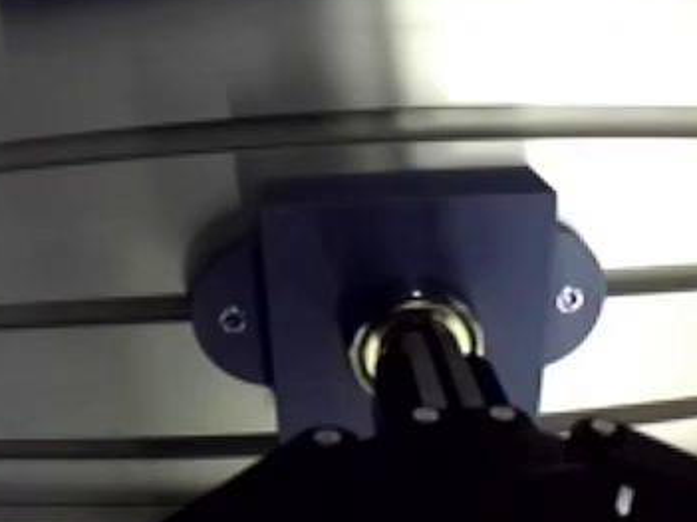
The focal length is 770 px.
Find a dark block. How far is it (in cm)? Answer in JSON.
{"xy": [320, 257], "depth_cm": 18.9}
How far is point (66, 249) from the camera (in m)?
0.214
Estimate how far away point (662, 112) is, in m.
0.201
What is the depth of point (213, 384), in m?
0.232
